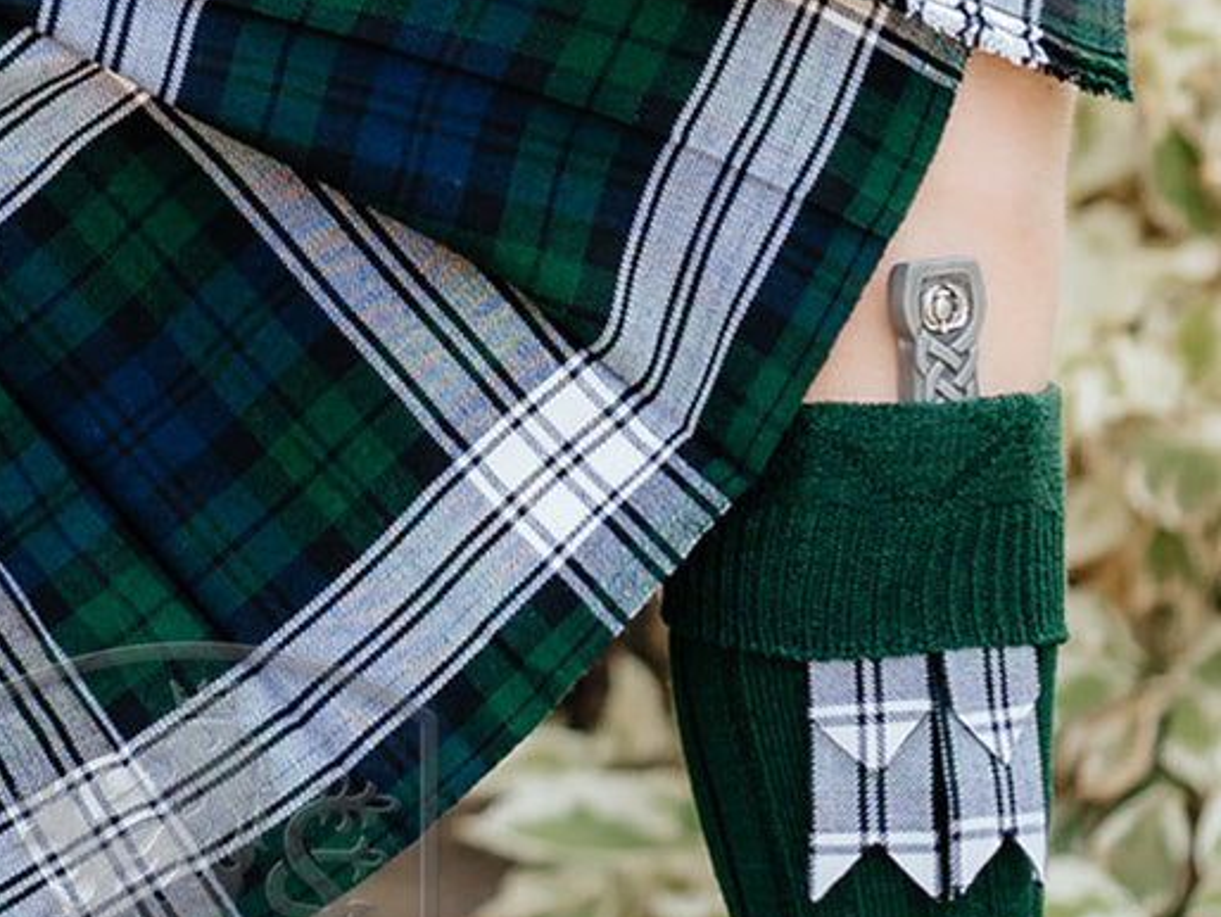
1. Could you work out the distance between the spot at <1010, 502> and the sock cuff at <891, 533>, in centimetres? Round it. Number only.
4
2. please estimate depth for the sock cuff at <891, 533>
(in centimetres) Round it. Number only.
168
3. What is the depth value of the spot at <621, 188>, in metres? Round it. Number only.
1.69
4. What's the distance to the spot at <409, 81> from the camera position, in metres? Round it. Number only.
1.69
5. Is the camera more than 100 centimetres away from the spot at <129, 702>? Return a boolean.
true
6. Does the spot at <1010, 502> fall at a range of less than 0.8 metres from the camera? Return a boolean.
false
